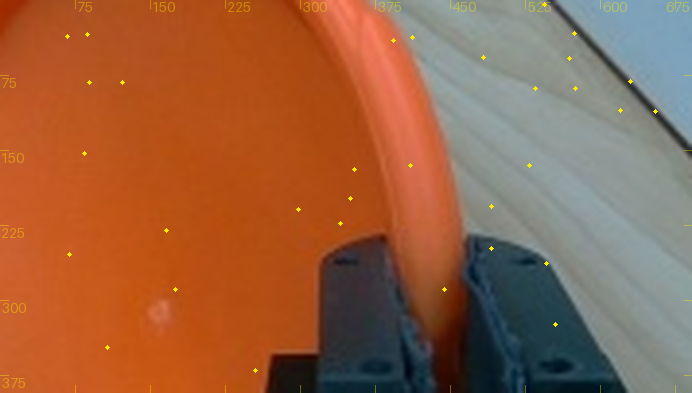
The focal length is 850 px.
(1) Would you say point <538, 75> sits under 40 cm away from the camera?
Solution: Yep.
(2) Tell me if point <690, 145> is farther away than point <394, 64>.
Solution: Yep.
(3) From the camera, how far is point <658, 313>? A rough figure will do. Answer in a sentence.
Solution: The depth is 20 cm.
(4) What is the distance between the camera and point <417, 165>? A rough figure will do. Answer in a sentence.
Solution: The camera is 10 cm from point <417, 165>.
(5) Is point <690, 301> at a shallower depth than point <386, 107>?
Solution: Nope.
